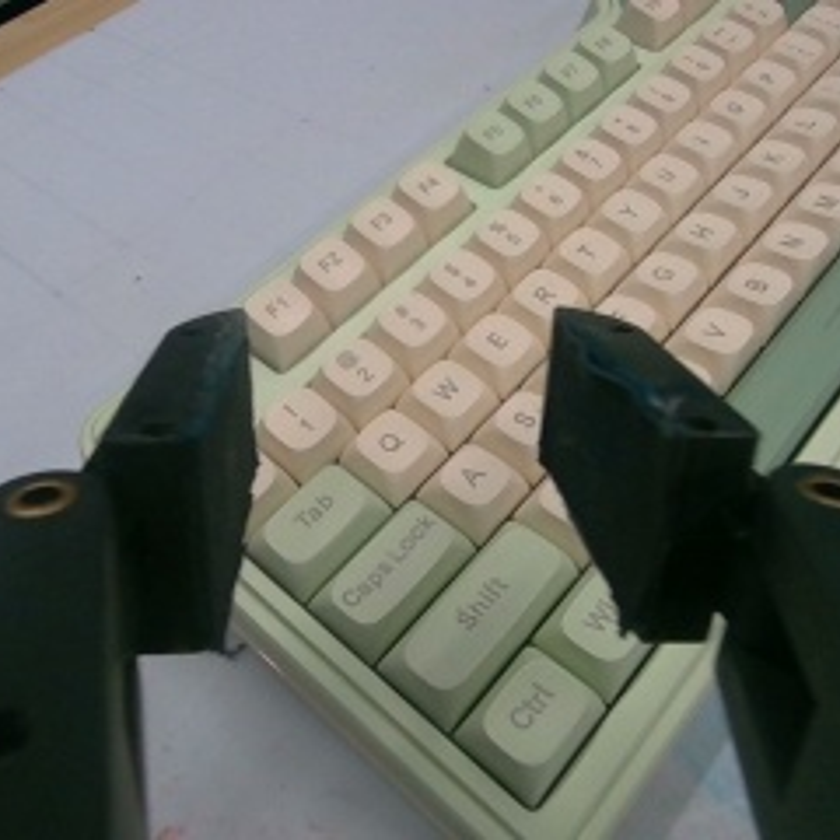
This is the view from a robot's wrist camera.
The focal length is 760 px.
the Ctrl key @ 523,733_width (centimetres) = 1.7
